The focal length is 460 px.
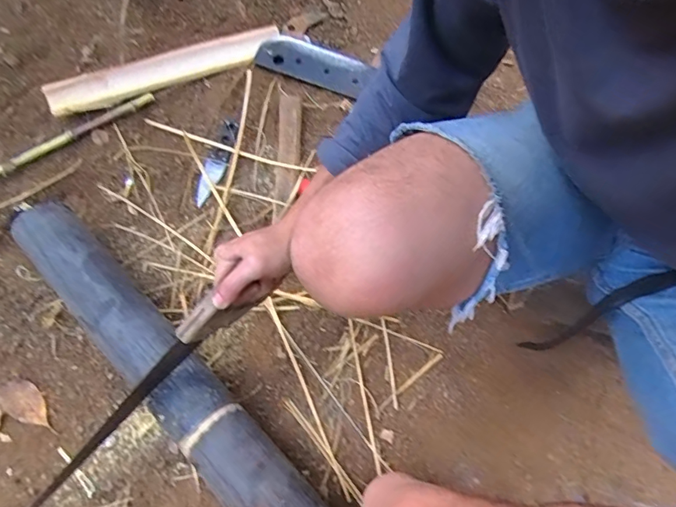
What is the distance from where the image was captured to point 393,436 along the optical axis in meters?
0.586

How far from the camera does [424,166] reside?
12.76 inches

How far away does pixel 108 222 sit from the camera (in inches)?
28.06

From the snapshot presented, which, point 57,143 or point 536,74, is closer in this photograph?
point 536,74

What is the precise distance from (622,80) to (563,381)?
0.498 m

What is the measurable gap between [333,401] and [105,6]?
830mm

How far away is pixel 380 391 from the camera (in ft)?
2.001

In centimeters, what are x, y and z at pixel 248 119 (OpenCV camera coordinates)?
(-14.8, -22.1, 75.8)

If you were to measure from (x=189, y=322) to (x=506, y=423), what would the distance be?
426mm

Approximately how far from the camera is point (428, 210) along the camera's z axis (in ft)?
1.019

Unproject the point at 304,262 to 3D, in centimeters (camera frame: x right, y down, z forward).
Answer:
(-2.4, 0.6, 32.6)

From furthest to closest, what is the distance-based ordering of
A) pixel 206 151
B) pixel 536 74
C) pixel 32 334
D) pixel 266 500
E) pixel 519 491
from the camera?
pixel 206 151, pixel 32 334, pixel 519 491, pixel 266 500, pixel 536 74

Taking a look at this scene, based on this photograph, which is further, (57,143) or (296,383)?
(57,143)

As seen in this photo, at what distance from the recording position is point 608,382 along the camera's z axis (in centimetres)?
62.7

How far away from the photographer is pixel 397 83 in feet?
1.402

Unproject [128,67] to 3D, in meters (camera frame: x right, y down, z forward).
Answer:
(-0.354, -0.315, 0.775)

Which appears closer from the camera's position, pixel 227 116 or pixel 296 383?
pixel 296 383

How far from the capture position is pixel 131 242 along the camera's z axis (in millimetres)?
694

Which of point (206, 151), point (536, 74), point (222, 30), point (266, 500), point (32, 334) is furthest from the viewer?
point (222, 30)

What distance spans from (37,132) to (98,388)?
452 mm

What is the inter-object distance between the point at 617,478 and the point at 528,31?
559 mm

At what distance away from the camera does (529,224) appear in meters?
0.356

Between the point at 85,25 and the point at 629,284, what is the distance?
944 millimetres
